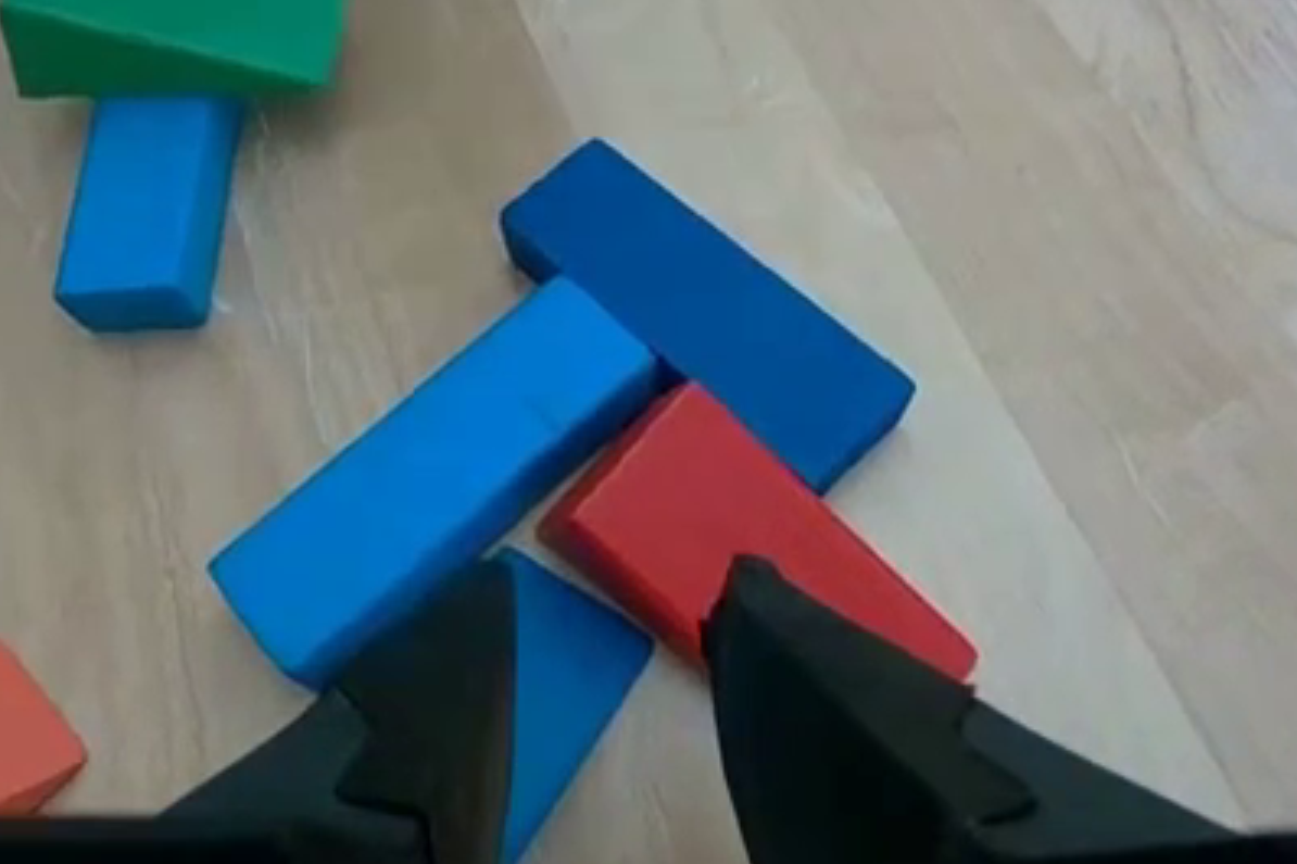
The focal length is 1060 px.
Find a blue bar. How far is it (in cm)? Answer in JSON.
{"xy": [435, 480], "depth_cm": 16.4}
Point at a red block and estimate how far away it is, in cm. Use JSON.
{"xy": [689, 497], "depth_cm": 15.1}
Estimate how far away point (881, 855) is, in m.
0.068
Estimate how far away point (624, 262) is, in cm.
17.7
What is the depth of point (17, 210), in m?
0.218
